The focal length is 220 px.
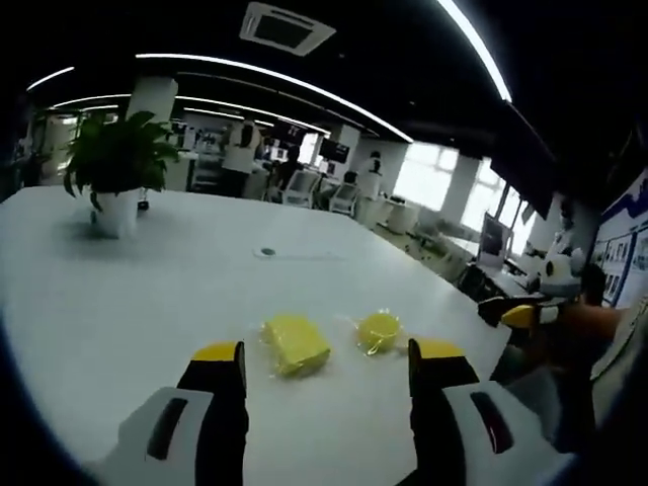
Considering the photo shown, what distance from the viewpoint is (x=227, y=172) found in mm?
2678

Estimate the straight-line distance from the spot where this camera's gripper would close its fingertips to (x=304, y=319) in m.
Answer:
0.221

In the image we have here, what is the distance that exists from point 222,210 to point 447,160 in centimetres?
561.0

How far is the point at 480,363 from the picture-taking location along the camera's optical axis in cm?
35.6

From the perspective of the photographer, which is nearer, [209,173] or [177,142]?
[209,173]

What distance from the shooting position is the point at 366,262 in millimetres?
747

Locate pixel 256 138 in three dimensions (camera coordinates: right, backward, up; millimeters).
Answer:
(-942, -2493, 1383)

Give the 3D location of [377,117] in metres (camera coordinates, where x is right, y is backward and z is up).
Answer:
(1.184, -4.445, 2.999)

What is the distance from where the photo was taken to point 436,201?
194.51 inches

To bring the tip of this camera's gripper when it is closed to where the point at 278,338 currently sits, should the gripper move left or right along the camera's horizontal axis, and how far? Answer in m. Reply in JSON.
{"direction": "left", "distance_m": 0.066}

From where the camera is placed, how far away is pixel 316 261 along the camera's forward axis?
0.640m

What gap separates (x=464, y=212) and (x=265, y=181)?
4.425 metres

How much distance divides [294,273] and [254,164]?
9.684ft

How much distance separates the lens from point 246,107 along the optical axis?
17.122 feet

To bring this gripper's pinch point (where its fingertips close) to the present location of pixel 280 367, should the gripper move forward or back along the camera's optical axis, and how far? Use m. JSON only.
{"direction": "forward", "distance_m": 0.130}

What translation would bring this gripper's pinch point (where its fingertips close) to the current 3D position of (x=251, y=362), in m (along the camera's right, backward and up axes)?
(-0.106, -0.133, -0.120)

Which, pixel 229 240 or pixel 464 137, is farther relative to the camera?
pixel 464 137

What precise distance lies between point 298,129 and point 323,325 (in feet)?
11.958

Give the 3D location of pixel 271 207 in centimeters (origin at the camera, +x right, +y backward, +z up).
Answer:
(-28.9, -107.3, 18.4)

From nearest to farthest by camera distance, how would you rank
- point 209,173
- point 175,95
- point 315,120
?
point 209,173
point 175,95
point 315,120

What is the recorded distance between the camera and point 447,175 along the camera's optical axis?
15.415ft

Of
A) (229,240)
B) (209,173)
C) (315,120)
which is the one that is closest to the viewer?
(229,240)

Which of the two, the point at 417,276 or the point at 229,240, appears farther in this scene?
the point at 417,276

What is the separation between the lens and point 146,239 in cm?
41.8

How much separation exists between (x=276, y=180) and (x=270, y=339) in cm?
302.9

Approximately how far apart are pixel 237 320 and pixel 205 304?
0.070m

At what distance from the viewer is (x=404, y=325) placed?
17.85 inches
